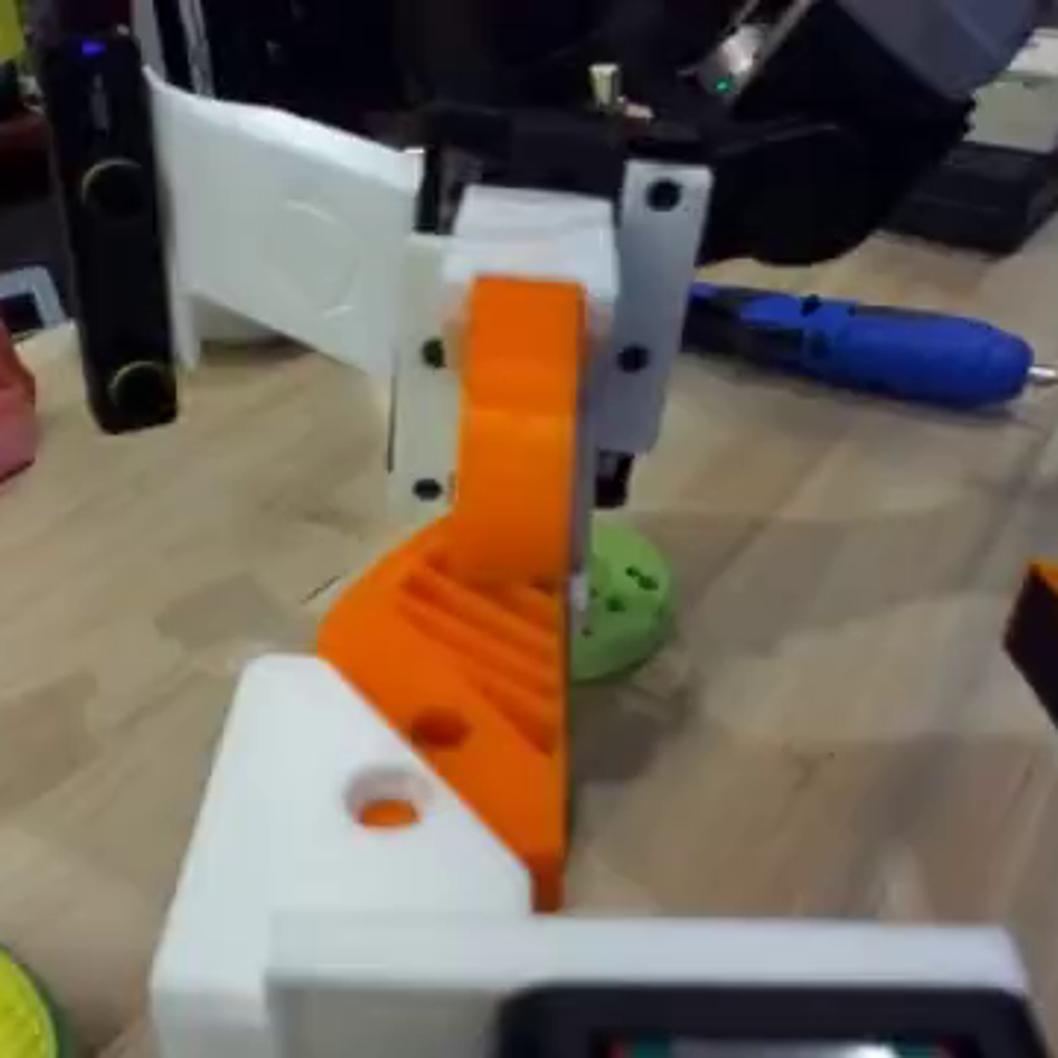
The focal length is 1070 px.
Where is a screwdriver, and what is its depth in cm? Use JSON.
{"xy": [930, 357], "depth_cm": 55.5}
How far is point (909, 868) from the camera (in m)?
0.342
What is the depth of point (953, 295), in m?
0.694
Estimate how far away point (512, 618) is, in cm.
16.8
